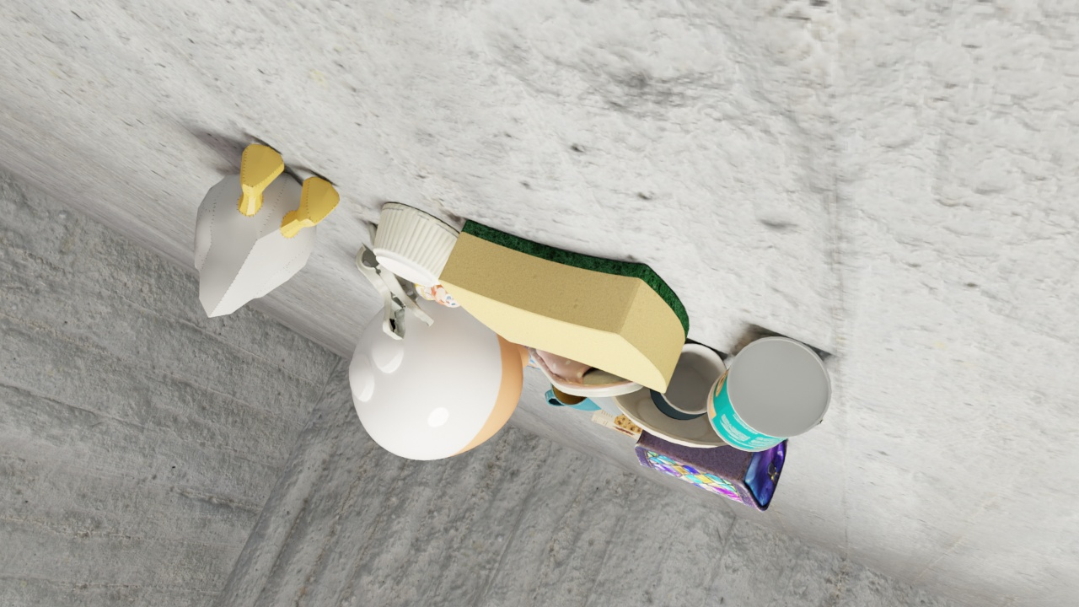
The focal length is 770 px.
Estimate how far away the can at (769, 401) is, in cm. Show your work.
Endpoints: (709, 393), (831, 392)
Physical size ≈ 13.0 cm
Apparent size = √((831 - 709)² + (393 - 392)²) = 122 px
Distance from the camera = focal length · physical size / apparent size = 770 · 13.0 / 122 = 82.0 cm
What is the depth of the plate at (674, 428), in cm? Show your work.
Endpoints: (616, 397), (726, 445)
Physical size ≈ 16.0 cm
Apparent size = √((726 - 616)² + (445 - 397)²) = 120 px
Distance from the camera = focal length · physical size / apparent size = 770 · 16.0 / 120 = 102.7 cm
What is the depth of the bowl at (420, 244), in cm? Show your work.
Endpoints: (376, 229), (448, 259)
Physical size ≈ 9.4 cm
Apparent size = √((448 - 376)² + (259 - 229)²) = 78 px
Distance from the camera = focal length · physical size / apparent size = 770 · 9.4 / 78 = 92.8 cm
